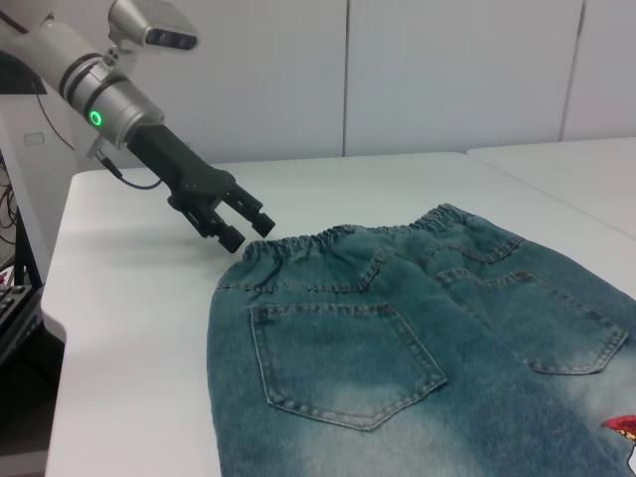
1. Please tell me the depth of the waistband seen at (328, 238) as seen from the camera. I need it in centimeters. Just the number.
58.5
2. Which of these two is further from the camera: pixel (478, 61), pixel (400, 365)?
pixel (478, 61)
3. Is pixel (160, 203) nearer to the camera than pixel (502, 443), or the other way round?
pixel (502, 443)
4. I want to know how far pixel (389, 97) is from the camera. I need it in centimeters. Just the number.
93.3
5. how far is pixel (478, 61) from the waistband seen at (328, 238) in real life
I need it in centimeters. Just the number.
50.8
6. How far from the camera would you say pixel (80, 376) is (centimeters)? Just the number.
41.1
